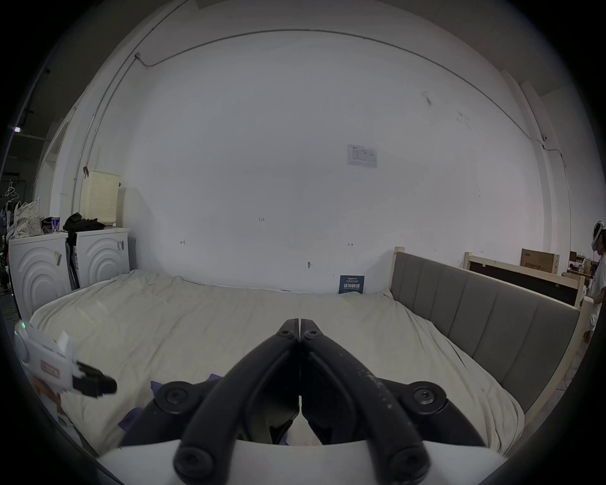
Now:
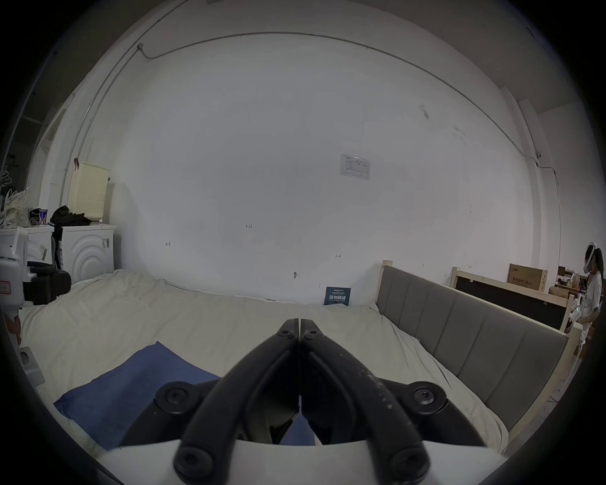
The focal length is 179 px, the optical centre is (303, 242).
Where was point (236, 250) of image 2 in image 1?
[250, 243]
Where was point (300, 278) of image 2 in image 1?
[313, 267]
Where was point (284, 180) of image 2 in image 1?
[293, 172]
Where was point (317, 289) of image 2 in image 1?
[332, 278]
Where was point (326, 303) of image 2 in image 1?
[340, 292]
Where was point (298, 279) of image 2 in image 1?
[312, 269]
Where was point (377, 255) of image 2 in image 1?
[389, 242]
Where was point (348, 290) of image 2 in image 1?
[362, 278]
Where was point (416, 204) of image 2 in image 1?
[425, 190]
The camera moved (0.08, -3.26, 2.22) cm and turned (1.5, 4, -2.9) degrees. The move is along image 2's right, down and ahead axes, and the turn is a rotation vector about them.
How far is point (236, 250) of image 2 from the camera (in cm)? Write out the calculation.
In image 1: (250, 243)
Lens distortion: small
Without the rotation = (250, 243) rotated by (-1.5, -4, 2.9) degrees = (236, 245)
Disparity in y = 245 - 250 = -5 px, too small to triangulate
Depth: about 114.6 cm
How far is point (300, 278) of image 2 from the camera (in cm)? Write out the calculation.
In image 1: (313, 267)
Lens distortion: small
Without the rotation = (313, 267) rotated by (-1.5, -4, 2.9) degrees = (299, 272)
Disparity in y = 272 - 278 = -6 px, too small to triangulate
Depth: about 118.5 cm
